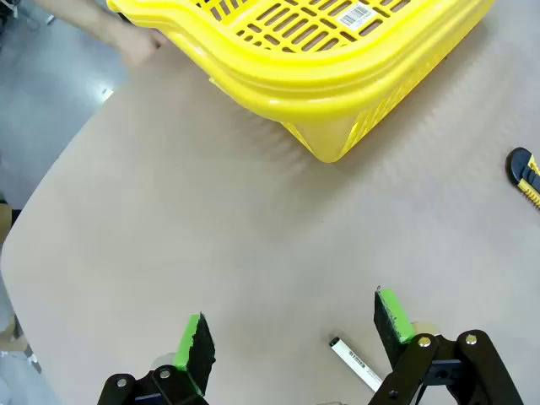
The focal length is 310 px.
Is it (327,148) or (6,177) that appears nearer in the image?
(327,148)

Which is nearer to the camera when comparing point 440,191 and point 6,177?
point 440,191

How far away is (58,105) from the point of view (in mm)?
1543

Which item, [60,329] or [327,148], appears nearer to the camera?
[327,148]

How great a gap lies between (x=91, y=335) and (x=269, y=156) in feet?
0.880

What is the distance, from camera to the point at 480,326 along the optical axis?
7.98 inches

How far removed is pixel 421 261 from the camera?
0.731 feet

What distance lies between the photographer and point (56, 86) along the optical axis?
1589 mm

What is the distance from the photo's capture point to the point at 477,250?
0.214m

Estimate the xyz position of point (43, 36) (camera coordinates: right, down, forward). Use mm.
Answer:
(-1897, -1411, 1777)

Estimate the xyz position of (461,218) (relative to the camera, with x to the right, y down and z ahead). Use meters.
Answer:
(0.162, 0.012, 0.220)

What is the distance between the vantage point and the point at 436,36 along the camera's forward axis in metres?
0.139

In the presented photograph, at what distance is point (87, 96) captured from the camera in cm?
149.2

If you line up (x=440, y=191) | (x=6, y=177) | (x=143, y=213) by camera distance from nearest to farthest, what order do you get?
(x=440, y=191) → (x=143, y=213) → (x=6, y=177)

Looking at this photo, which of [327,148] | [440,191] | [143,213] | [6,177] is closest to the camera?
[327,148]

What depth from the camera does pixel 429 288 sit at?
0.716 ft

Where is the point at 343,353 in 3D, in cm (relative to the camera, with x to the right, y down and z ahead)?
(6.1, 12.1, 22.3)

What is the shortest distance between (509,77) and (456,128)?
0.338 ft

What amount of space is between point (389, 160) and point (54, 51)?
249.8cm

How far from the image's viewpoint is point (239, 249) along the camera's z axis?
254 millimetres

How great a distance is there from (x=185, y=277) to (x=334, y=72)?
0.694ft

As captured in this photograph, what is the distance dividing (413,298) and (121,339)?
0.277 metres

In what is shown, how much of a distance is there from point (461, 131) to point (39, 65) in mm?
2638
